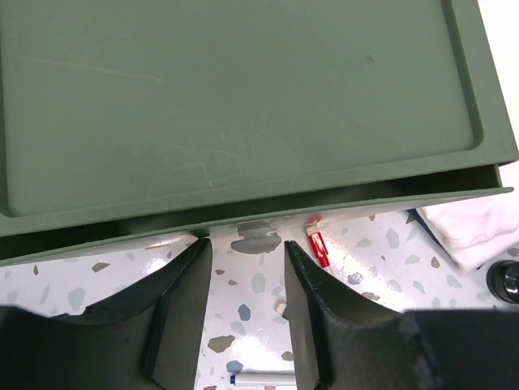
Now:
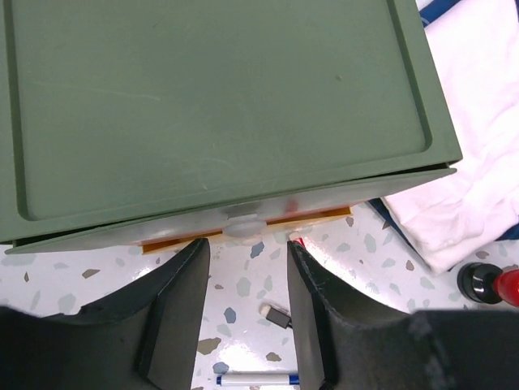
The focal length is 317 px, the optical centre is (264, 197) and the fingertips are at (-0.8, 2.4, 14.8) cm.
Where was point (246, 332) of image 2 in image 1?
[261, 330]
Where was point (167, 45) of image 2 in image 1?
[172, 16]
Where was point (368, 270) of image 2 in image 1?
[390, 266]
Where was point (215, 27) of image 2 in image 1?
out of view
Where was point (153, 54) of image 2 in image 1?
[156, 26]
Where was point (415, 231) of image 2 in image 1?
[443, 226]
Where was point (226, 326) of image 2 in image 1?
[240, 323]
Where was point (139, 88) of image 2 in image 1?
[140, 66]
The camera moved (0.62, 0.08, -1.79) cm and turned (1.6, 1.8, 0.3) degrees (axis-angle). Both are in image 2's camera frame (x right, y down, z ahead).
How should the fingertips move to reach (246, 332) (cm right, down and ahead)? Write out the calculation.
Same point in image 1: (261, 330)
Lens distortion: small
With the camera's turn undone = (261, 330) rotated by (-1.6, -1.8, -0.3) degrees = (252, 341)
Shift in y = 341 - 332 = 9 px, too small to triangulate
Depth ≈ 32.0 cm
Right of the camera = (x - centre x) × depth / focal length = (246 - 264) × 32.0 / 317 = -1.8 cm
Down from the camera = (y - centre y) × depth / focal length = (332 - 197) × 32.0 / 317 = 13.6 cm
Offset = (right, down, depth) - fingertips = (-1.8, 13.6, 32.0) - (-0.8, 2.4, 14.8) = (-1.0, 11.2, 17.2) cm
If I closed now, would that point be between the fingertips? no
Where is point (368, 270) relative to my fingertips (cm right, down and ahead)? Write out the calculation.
Same point in image 1: (390, 266)
Lens distortion: small
With the camera's turn undone = (390, 266) rotated by (-1.6, -1.8, -0.3) degrees = (380, 274)
Shift in x = 380 - 368 = 12 px
Pixels from centre = 380 - 264 = 116 px
Depth = (focal length × move right - pixels from centre × move ahead) / shift = (317 × 0.62 - 116 × (-1.79)) / 12 = (196.54 - (-207.64)) / 12 = 404.18 / 12 = 33.7 cm
Right of the camera = (x - centre x) × depth / focal length = (368 - 264) × 33.7 / 317 = 11.1 cm
Down from the camera = (y - centre y) × depth / focal length = (270 - 197) × 33.7 / 317 = 7.8 cm
Offset = (right, down, depth) - fingertips = (11.1, 7.8, 33.7) - (-0.8, 2.4, 14.8) = (11.9, 5.4, 18.9) cm
If I closed now, would that point be between the fingertips? no
